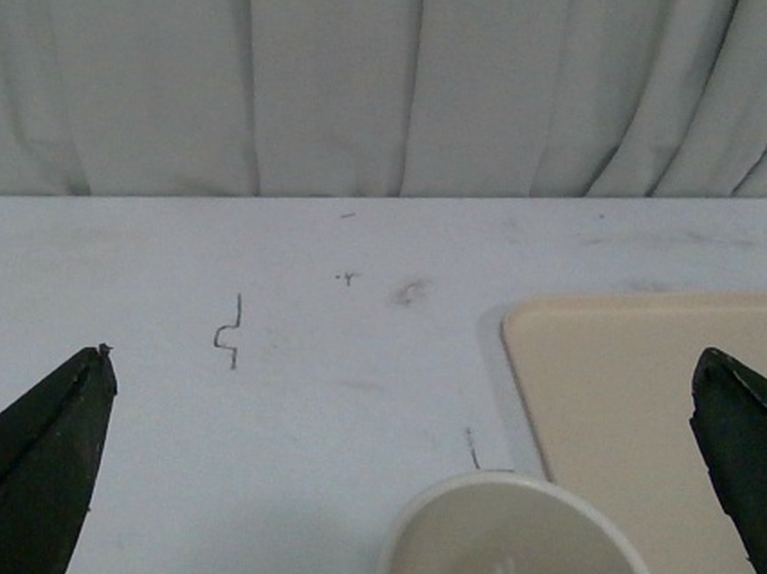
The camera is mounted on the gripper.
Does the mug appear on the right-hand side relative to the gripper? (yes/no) Yes.
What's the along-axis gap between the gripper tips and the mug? ~0.104 metres.
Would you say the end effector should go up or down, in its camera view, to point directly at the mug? Down.
